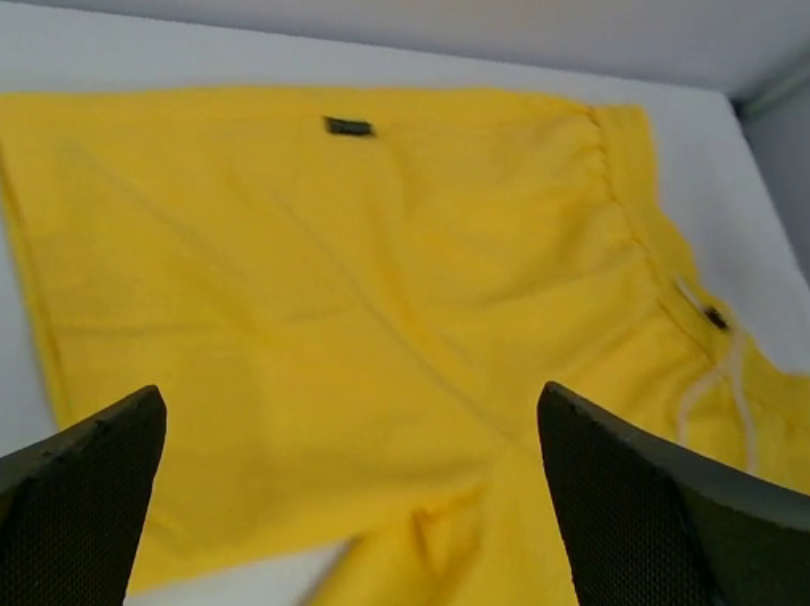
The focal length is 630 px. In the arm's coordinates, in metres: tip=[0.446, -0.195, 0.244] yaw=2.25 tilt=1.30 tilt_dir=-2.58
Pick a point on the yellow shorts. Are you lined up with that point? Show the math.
Yellow shorts: at (352, 259)
Spot straight below the gripper: (201, 505)
Error right in the picture ≈ 0.087 m
Error up in the picture ≈ 0.165 m
Picture right, in the arm's axes = (cos(yaw), sin(yaw)) = (cos(2.25), sin(2.25)) = (-0.628, 0.778)
Picture up, in the arm's axes = (-sin(yaw), cos(yaw)) = (-0.778, -0.628)
Move = error right × picture right + error up × picture up = 0.087 × (-0.628, 0.778) + 0.165 × (-0.778, -0.628) = (-0.183, -0.036) m
Goal = tip + move = (0.446, -0.195) + (-0.183, -0.036) = (0.263, -0.231) m
Distance to move = √((-0.183)² + (-0.036)²) = 0.187 m
Lined up (within 0.02 m)? 0.187 ≥ 0.02, so no
